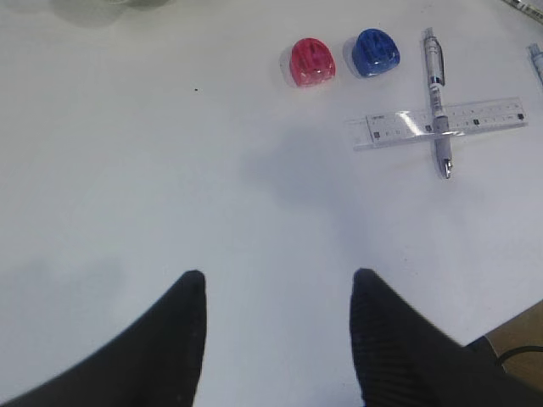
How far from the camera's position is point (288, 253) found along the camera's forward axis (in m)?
0.336

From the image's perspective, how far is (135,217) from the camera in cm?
33.5

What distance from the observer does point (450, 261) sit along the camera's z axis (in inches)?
13.62

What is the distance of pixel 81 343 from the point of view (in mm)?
307

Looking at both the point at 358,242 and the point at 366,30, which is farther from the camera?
the point at 366,30

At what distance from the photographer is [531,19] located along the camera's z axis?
42.1 cm

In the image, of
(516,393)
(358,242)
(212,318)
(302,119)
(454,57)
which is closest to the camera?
(516,393)

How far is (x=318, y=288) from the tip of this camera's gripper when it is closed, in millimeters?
218

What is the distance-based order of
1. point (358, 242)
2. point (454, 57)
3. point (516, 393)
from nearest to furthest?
point (516, 393) → point (358, 242) → point (454, 57)

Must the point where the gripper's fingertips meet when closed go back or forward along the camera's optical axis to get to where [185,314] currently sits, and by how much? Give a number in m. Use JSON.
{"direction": "back", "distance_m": 0.026}

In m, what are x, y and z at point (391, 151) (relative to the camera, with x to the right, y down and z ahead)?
(0.105, -0.034, 0.369)

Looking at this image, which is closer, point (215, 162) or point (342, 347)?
point (342, 347)

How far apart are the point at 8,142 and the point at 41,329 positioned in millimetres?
153

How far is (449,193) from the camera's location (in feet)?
1.187

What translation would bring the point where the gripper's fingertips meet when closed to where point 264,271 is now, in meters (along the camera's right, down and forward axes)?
(-0.008, 0.034, 0.211)

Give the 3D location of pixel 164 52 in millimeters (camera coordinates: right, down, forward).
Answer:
(-97, -124, 378)

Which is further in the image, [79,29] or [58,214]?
[79,29]

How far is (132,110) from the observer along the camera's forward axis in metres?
0.360

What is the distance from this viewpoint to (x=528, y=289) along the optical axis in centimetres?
34.5

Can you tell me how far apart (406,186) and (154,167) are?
0.214 m

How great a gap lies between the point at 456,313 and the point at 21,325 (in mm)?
331

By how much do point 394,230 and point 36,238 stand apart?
0.285 meters

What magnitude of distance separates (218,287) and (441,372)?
0.878 feet

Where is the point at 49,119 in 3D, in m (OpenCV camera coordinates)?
(-0.186, -0.058, 0.352)

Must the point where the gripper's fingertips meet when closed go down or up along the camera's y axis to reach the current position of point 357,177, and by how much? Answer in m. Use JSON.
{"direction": "up", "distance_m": 0.042}

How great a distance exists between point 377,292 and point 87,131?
31.7 cm

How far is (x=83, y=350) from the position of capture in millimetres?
306
